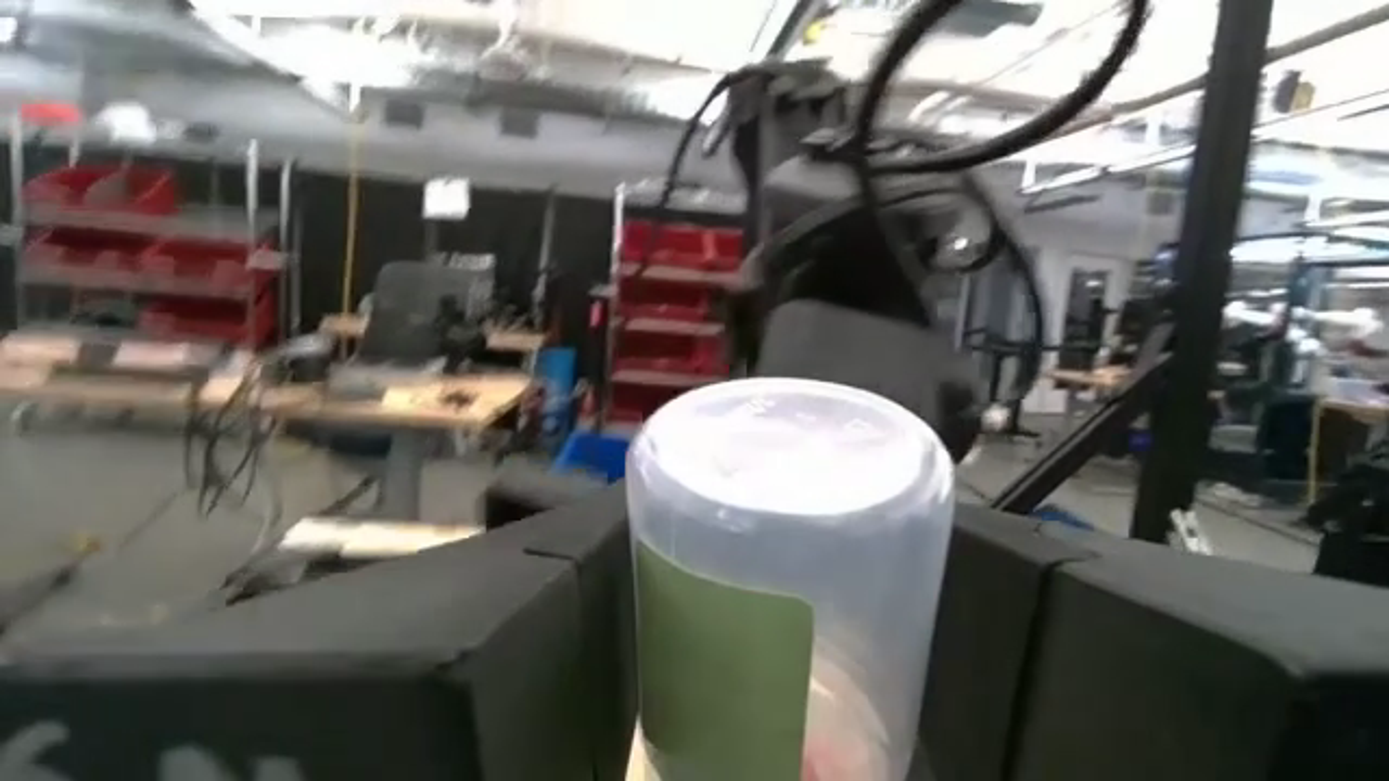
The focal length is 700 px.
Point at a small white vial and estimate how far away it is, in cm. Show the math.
Position in the image: (786, 521)
Endpoints: (634, 579), (943, 579)
Apparent span = 943 - 634 = 309 px
Physical span ≈ 3.6 cm
Depth = focal length × physical span / apparent span = 700 × 3.6 / 309 = 8.2 cm
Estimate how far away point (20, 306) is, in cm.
346.3
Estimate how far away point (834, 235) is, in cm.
21.3
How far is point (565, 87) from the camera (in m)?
4.32
